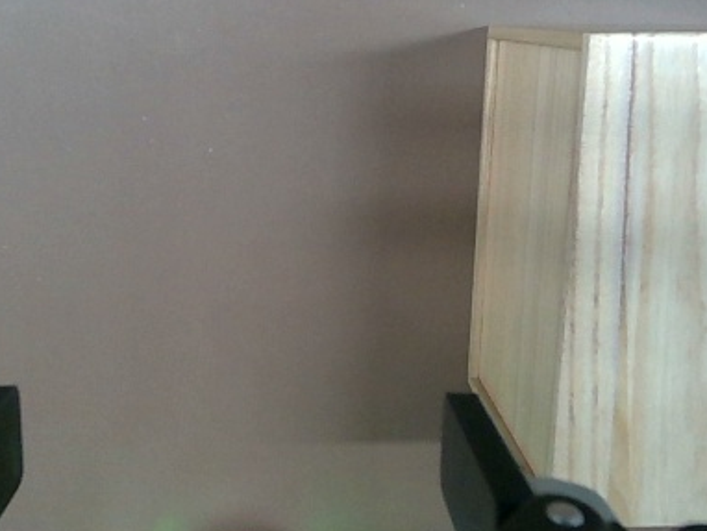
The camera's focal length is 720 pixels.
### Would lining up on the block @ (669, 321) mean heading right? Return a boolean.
True

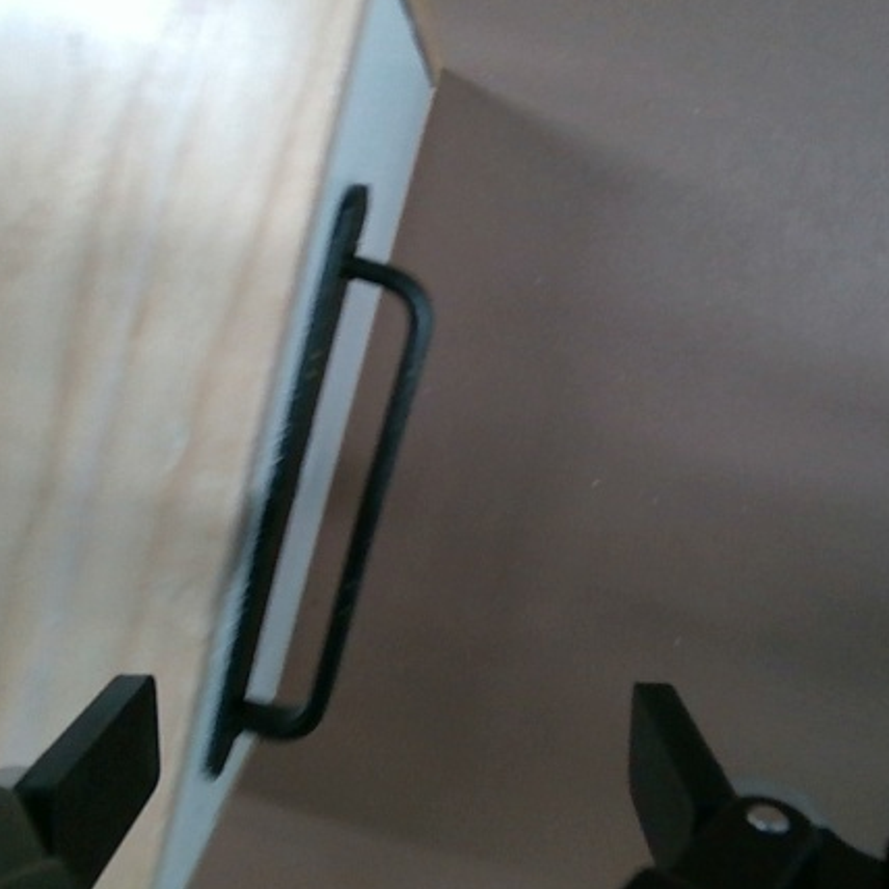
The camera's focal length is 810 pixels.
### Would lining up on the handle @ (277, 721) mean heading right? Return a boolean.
False

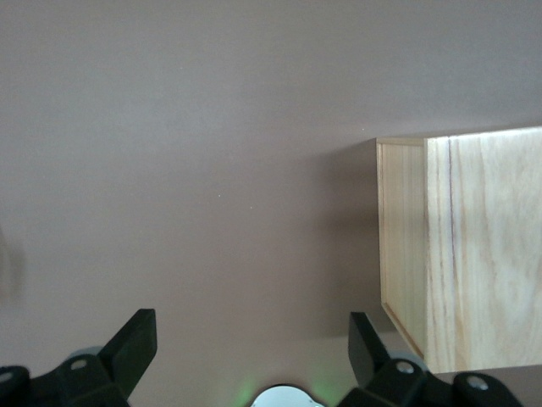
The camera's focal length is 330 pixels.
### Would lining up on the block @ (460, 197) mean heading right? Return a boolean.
True

